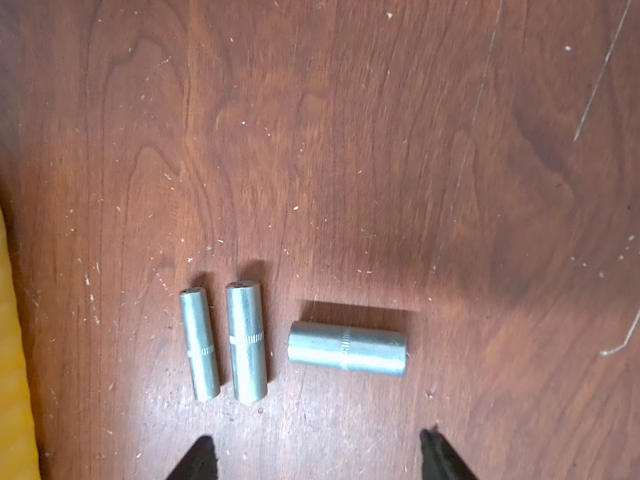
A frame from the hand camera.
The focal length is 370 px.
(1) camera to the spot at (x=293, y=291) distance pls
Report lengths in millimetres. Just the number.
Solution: 162
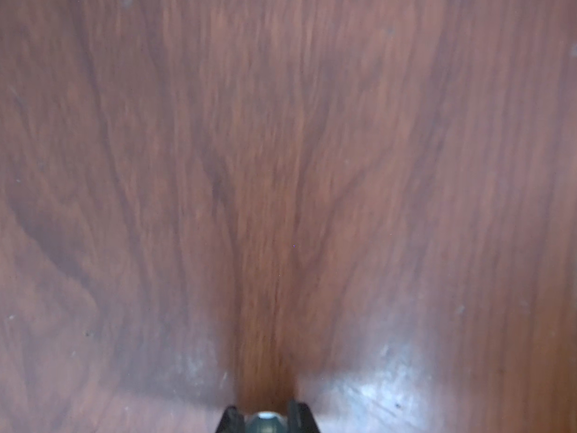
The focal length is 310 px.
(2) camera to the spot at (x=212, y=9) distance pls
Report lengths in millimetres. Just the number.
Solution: 82
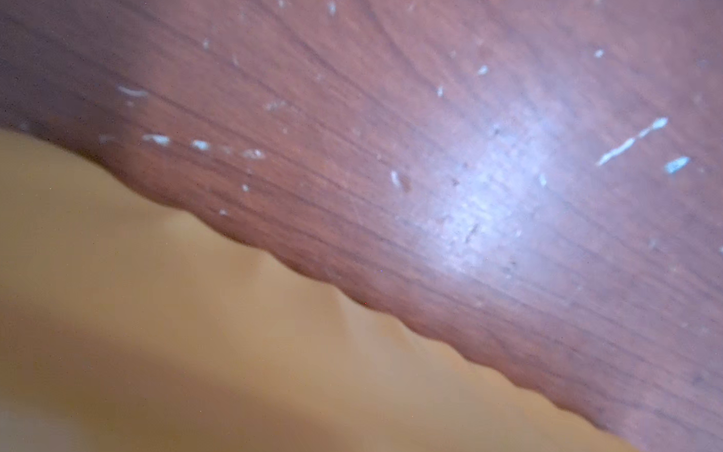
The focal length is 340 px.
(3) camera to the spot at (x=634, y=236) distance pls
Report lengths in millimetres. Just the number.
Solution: 92
